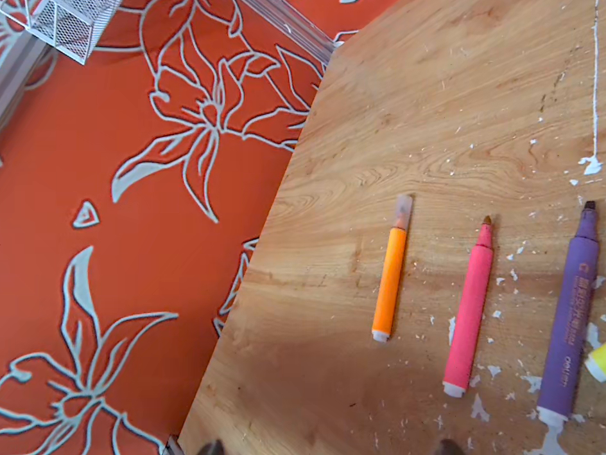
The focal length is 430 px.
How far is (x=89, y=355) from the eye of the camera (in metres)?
0.677

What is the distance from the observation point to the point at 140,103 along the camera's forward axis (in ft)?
2.405

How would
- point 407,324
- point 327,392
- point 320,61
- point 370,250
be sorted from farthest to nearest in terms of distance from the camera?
point 320,61
point 370,250
point 327,392
point 407,324

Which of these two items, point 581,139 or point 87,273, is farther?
point 87,273

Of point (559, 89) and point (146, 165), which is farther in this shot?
point (146, 165)

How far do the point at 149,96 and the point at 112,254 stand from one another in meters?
0.253

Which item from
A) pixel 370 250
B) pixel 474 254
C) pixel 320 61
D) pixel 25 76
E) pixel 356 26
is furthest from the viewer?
pixel 320 61

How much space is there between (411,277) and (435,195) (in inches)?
3.05

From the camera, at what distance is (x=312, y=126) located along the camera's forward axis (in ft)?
2.555

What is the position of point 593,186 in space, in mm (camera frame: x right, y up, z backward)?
(185, 24, -262)

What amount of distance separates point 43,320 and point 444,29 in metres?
0.664

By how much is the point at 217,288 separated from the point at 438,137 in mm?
483

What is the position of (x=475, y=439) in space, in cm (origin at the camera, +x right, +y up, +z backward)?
(10.7, -12.2, -26.3)

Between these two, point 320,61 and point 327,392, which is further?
point 320,61

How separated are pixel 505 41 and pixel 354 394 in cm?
34.0

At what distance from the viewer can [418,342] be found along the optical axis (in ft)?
1.106

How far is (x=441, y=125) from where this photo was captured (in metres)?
0.431

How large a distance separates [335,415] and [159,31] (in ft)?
2.163

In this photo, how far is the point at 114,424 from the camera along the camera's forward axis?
0.686 meters

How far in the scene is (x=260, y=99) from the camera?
83.3 cm

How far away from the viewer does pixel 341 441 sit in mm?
366

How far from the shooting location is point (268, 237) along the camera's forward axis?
72.4cm

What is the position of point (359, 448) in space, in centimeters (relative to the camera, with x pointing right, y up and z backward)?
(4.6, -16.4, -34.5)
